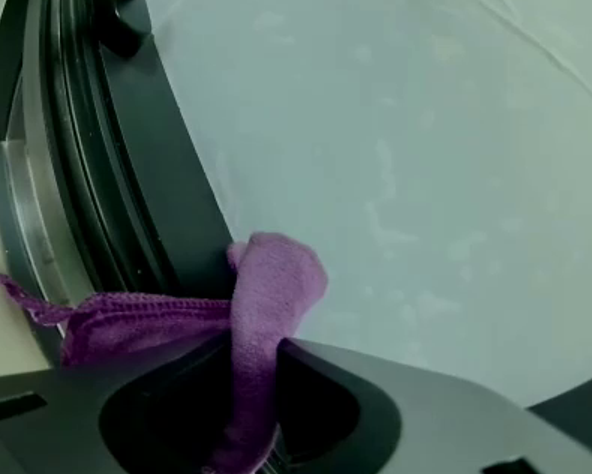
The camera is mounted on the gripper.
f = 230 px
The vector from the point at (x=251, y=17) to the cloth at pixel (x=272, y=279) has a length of 14.5 cm.
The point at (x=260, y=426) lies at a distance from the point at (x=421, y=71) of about 18.3 cm.
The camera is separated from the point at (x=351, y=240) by 11.2 cm.
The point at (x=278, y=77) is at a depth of 10.0 cm.
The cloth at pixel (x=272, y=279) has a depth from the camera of 10.4 cm.
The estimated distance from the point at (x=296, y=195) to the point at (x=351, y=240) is 3.6 cm.
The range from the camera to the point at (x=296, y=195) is 11.4 cm.
